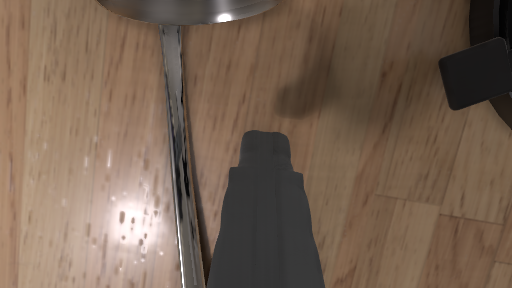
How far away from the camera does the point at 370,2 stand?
191mm

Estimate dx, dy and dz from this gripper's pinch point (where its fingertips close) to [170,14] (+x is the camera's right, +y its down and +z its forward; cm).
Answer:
(-4.9, -7.0, 1.7)

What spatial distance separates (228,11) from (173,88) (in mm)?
51

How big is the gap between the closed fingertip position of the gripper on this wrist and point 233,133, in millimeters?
41

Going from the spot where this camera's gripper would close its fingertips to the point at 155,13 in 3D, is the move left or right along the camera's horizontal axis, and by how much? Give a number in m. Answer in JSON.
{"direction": "left", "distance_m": 0.056}

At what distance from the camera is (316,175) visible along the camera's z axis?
0.210 meters

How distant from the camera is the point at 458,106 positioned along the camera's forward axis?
0.161 meters

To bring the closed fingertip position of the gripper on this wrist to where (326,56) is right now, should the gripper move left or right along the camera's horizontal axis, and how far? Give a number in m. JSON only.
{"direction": "right", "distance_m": 0.035}

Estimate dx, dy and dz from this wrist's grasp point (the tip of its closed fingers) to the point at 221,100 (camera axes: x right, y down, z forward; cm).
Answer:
(-2.4, -2.7, 3.3)

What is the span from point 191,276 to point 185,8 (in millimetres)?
152

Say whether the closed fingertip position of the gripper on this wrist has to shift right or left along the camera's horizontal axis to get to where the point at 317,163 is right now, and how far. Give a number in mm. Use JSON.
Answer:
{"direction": "right", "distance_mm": 32}

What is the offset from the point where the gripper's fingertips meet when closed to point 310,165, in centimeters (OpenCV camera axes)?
(2.8, 1.1, 4.0)

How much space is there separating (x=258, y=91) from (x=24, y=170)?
14.7 cm

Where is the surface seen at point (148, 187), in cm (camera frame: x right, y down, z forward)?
(-6.5, 2.6, 21.1)

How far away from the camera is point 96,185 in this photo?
0.692 feet

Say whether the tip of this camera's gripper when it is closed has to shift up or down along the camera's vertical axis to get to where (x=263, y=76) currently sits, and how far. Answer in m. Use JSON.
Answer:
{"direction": "up", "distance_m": 0.040}

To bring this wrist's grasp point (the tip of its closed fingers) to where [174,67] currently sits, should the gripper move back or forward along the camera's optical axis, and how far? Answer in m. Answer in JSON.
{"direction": "forward", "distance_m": 0.024}

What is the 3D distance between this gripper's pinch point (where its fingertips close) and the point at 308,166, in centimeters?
5.0

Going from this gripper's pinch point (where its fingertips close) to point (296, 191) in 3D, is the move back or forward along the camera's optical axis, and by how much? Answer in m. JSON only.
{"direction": "back", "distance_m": 0.050}

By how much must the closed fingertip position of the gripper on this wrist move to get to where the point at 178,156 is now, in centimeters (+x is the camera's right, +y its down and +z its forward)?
(-4.8, 0.6, 3.0)
